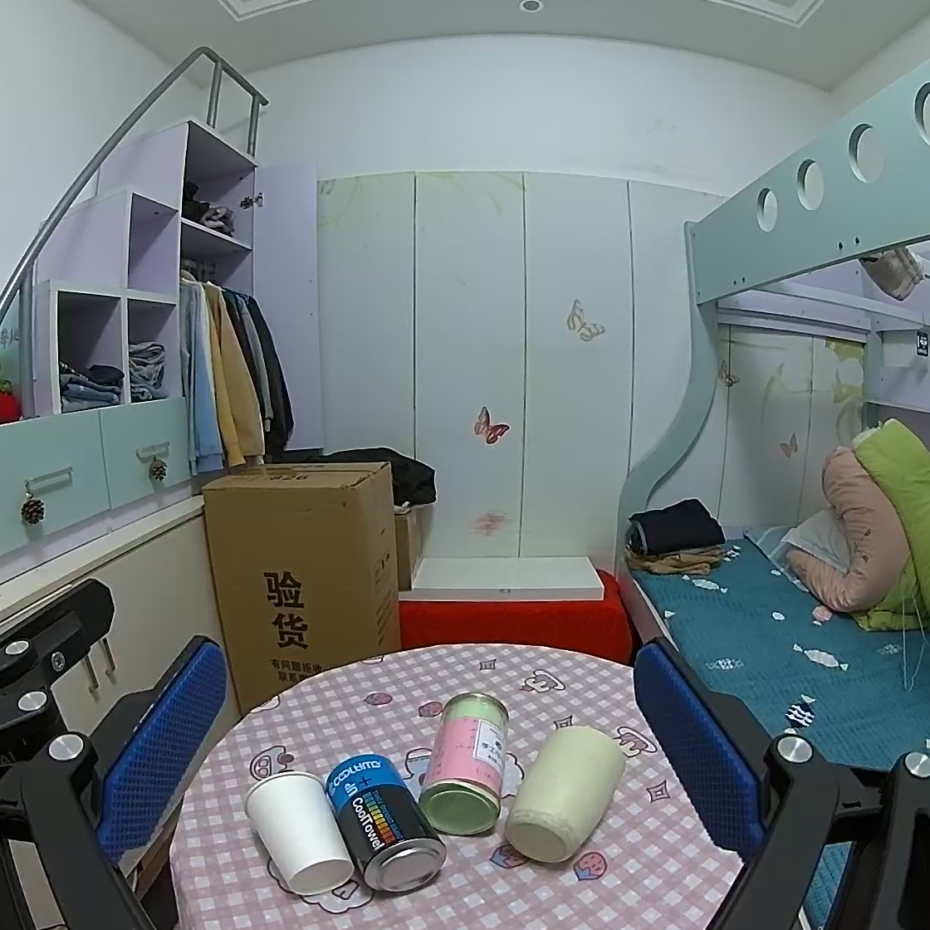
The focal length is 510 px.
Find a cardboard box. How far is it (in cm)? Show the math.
Pixel: (407, 521)
Edges: (408, 509), (408, 589)
Span in pixels = 589 − 509 = 80 px
True span ≈ 25.9 cm
Depth = focal length × true span ÷ span in pixels = 510 × 25.9 ÷ 80 = 165.1 cm
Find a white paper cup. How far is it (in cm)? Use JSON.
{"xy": [286, 806], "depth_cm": 33.2}
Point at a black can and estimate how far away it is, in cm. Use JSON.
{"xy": [393, 844], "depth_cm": 29.7}
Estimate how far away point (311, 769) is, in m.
0.46
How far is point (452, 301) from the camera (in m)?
1.74
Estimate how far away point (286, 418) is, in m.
1.75
